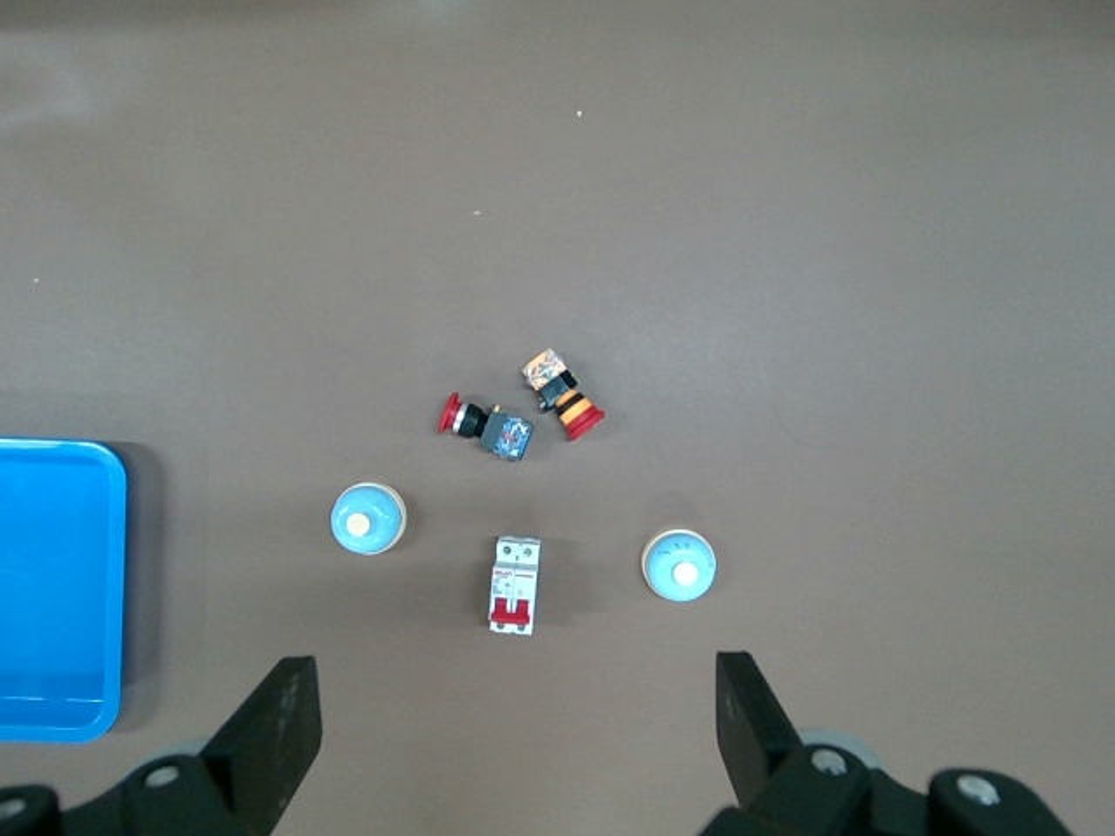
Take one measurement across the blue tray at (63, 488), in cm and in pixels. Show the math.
Actual size ~ 26.0 cm
Opposite edges: (63, 441), (63, 741)
Size in pixels = 741 - 441 = 300 px
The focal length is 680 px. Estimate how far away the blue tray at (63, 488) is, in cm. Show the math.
Depth = focal length * actual size / size in pixels = 680 * 26.0 / 300 = 58.9 cm
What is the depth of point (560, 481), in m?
0.607
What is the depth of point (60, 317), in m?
0.606
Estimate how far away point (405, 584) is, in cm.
60.8
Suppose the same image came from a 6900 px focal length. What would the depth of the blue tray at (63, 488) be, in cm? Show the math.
Depth = focal length * actual size / size in pixels = 6900 * 26.0 / 300 = 598.0 cm
